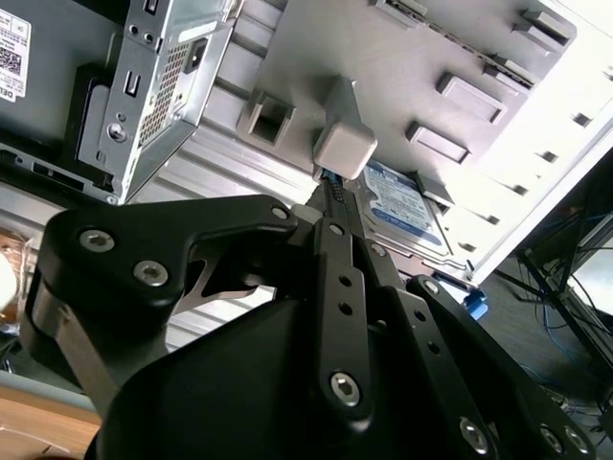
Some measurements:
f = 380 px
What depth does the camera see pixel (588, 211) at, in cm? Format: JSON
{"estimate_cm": 110.5}

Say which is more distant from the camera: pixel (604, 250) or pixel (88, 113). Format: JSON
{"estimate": "pixel (604, 250)"}

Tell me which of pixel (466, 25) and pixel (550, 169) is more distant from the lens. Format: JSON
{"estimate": "pixel (550, 169)"}

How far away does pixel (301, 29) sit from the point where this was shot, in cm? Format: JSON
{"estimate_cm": 30.2}

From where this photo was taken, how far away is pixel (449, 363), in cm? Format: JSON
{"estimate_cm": 8.0}

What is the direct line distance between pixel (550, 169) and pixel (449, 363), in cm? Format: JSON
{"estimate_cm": 35.9}

